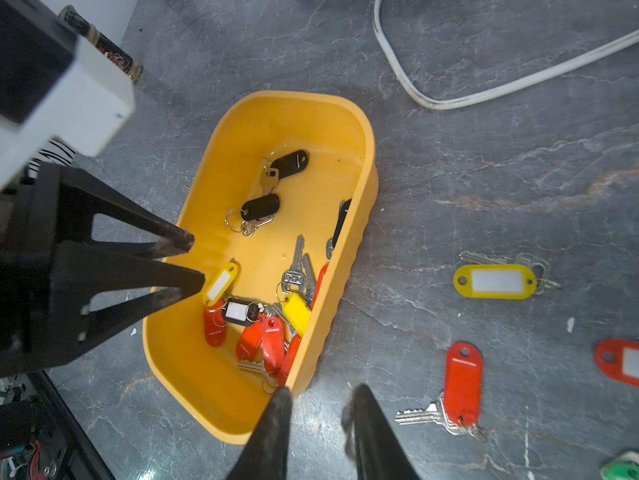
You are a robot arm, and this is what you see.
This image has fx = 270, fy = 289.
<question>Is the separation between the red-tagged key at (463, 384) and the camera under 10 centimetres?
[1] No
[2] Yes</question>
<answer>1</answer>
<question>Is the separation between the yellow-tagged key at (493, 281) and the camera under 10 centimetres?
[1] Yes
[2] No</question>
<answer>2</answer>
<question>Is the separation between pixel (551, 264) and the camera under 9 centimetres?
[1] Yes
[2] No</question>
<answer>2</answer>
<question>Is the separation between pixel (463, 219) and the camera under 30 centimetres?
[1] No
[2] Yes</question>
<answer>2</answer>
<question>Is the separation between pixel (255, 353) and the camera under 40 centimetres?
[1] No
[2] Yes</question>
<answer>2</answer>
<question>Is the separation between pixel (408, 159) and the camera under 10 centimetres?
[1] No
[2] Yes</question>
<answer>1</answer>
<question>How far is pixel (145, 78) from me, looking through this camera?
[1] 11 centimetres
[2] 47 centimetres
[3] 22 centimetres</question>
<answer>2</answer>
